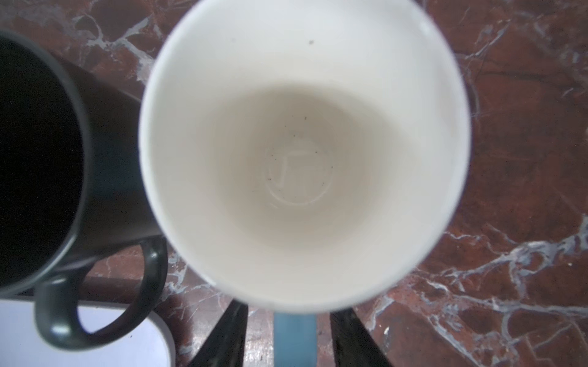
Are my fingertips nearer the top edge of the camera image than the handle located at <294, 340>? yes
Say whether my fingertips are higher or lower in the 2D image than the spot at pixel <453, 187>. lower
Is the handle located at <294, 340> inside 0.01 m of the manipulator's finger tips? no
